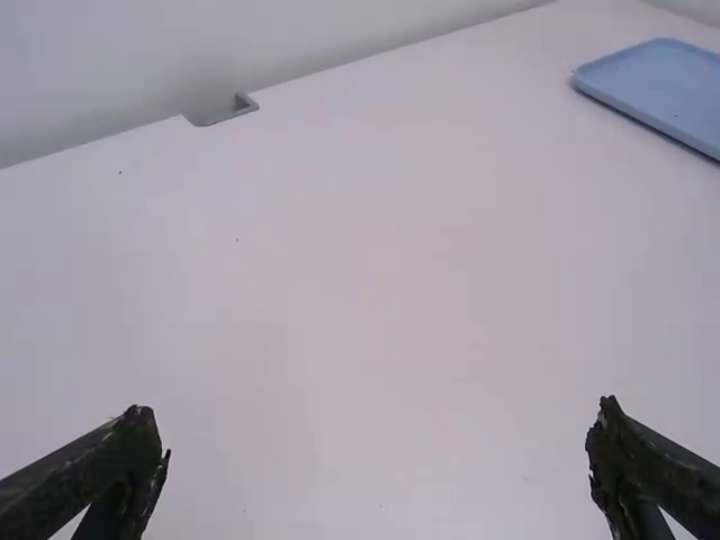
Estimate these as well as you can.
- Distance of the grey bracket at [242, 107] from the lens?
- 43.6 cm
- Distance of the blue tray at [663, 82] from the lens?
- 55.0 cm
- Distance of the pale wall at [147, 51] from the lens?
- 37.5 cm
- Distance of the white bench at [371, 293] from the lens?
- 28.8 cm
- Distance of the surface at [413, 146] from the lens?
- 40.3 cm
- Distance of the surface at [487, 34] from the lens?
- 60.2 cm
